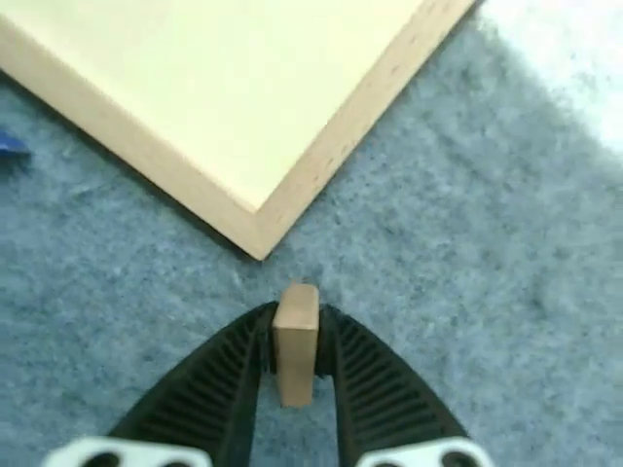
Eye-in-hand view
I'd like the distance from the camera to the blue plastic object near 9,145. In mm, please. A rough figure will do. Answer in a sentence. Looking through the camera, the blue plastic object near 9,145 is about 112 mm away.
